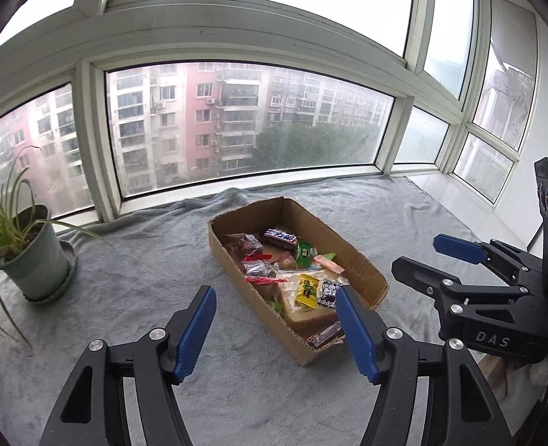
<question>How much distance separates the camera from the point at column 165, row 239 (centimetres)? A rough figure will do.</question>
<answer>Estimated at 39 cm.</answer>
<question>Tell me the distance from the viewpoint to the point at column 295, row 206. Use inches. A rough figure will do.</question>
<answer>Its depth is about 17 in.</answer>
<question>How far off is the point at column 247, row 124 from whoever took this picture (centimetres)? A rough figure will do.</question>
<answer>49 cm.</answer>
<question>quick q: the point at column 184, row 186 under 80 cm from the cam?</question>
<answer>Yes.</answer>
